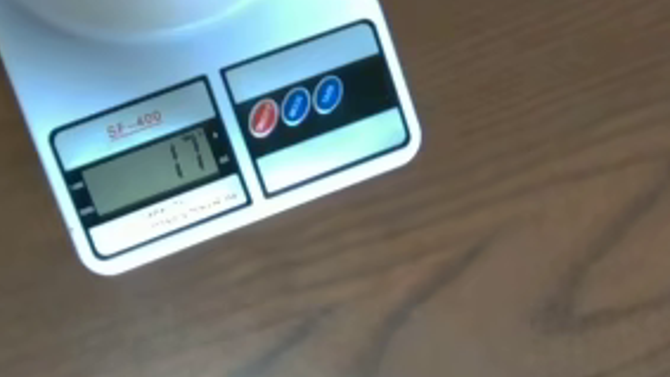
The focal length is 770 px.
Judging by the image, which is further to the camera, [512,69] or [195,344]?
[512,69]

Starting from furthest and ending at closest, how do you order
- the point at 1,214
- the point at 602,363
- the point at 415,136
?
the point at 602,363 → the point at 415,136 → the point at 1,214

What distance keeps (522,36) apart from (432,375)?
158 mm

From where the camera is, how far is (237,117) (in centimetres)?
31.5

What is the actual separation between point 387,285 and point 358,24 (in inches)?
4.35

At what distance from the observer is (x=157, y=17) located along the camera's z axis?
297mm

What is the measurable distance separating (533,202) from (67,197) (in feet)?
0.672

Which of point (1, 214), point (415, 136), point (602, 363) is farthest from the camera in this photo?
point (602, 363)

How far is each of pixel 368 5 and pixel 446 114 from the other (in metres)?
0.061

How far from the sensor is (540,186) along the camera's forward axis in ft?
1.192

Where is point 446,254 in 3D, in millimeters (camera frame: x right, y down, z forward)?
(48, 30, 349)

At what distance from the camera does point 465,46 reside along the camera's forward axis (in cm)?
36.3

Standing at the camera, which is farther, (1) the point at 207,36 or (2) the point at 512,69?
(2) the point at 512,69

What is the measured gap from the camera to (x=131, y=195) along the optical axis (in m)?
0.302

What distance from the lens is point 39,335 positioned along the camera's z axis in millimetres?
302

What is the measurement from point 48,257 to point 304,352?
0.116 metres

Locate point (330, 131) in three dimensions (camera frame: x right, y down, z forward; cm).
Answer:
(-0.3, -2.3, 32.5)

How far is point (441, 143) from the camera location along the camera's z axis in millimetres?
355

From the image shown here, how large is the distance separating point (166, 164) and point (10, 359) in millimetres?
103

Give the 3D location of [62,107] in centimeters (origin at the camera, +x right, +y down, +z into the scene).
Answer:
(-10.7, -3.2, 29.6)

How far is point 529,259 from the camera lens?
14.08 inches

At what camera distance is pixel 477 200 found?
35.5cm

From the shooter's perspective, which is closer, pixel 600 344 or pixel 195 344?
pixel 195 344
